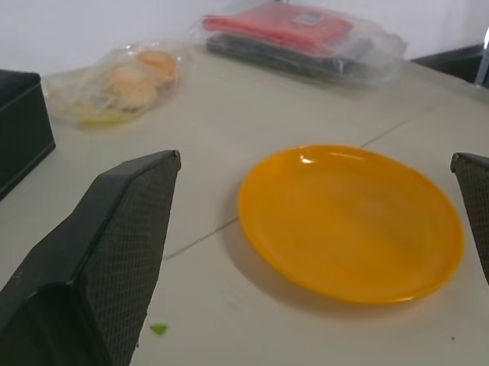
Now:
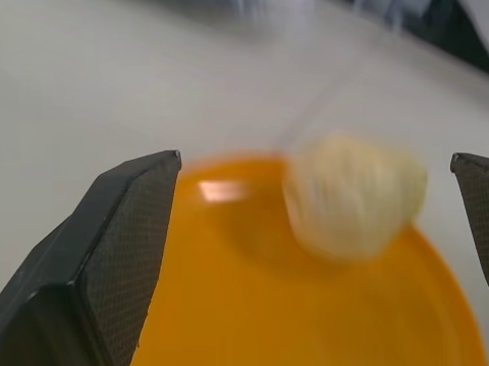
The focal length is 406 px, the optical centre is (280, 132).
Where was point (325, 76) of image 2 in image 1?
[405, 117]
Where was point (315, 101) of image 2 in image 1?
[393, 132]
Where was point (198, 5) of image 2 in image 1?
[312, 71]
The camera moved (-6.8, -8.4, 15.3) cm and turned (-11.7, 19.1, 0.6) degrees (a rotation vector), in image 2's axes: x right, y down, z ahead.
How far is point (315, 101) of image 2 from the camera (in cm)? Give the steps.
Same point in image 1: (393, 132)
Lens distortion: small
Corrected for the turn = (393, 132) rotated by (11.7, -19.1, -0.6) degrees = (255, 48)
Parallax in x = 255 - 315 = -60 px
Pixels from centre = 255 - 280 = -25 px
Depth = (focal length · move right - pixels from centre · move ahead) / parallax = (406 · (-6.8) - (-25) · 15.3) / (-60) = (-2760.8 - (-382.5)) / (-60) = -2378.3 / (-60) = 39.6 cm
